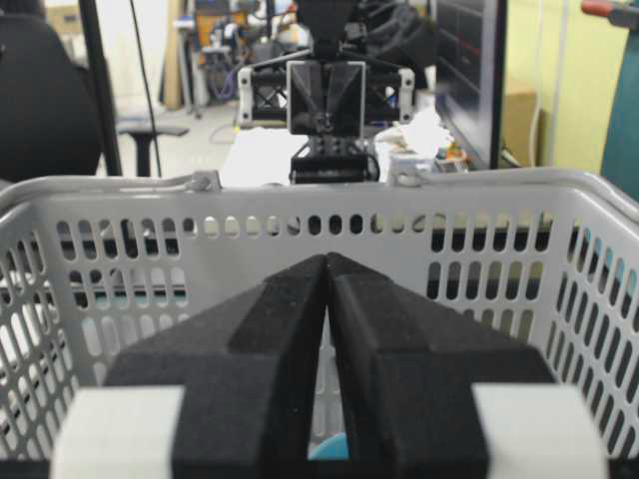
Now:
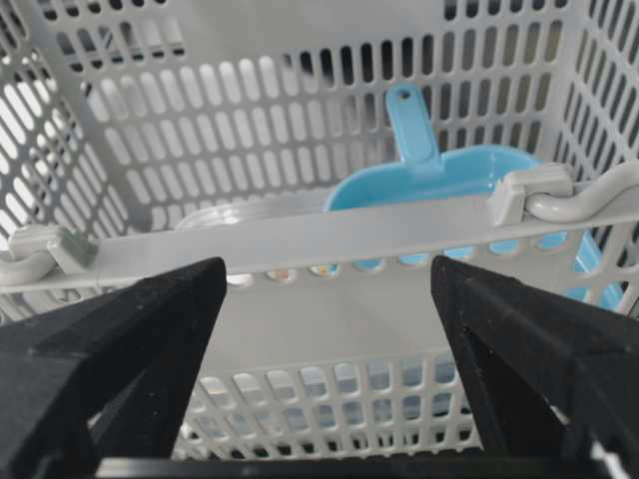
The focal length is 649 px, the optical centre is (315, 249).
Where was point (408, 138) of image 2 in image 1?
hidden
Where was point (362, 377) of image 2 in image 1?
out of view
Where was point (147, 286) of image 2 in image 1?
on the gripper
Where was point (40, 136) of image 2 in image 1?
[32, 366]
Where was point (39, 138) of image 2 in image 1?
[31, 368]
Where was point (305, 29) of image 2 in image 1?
hidden
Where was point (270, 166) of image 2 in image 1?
hidden
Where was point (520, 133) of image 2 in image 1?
hidden
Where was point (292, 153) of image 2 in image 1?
hidden
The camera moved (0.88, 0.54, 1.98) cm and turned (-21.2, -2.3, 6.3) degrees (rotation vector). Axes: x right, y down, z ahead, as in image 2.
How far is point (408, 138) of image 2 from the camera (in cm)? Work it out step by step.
In image 1: hidden, so can't triangulate
Estimated depth ≈ 40.2 cm
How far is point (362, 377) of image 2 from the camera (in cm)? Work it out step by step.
In image 1: out of view, so can't triangulate
Estimated depth ≈ 28.5 cm
